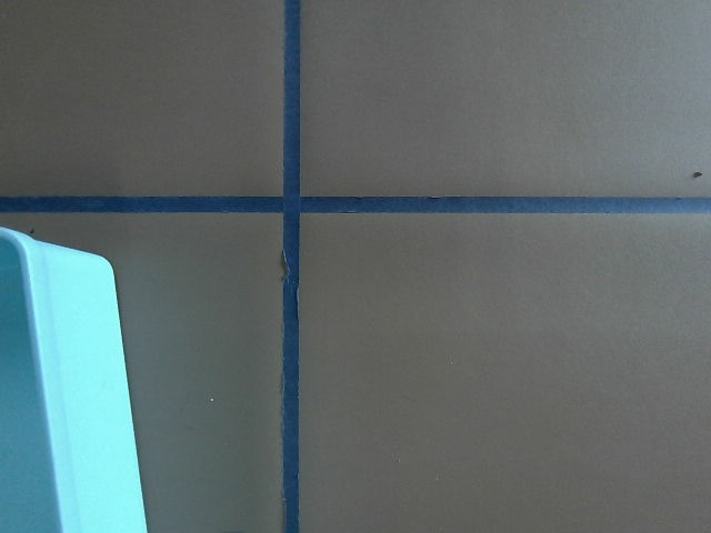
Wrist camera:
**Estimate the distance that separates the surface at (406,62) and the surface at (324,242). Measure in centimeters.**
12.2 centimeters

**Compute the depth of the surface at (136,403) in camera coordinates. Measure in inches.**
12.4 inches

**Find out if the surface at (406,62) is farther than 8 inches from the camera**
yes

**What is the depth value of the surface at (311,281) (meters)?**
0.318 meters

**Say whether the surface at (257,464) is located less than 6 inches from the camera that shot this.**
no

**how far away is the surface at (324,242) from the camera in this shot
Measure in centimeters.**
31.8 centimeters

